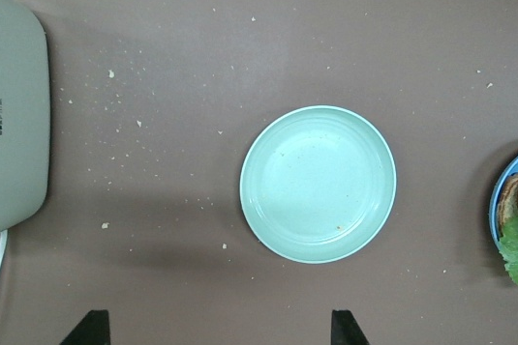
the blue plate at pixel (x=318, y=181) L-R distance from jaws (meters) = right 0.104
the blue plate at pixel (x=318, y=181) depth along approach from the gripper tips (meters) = 0.324
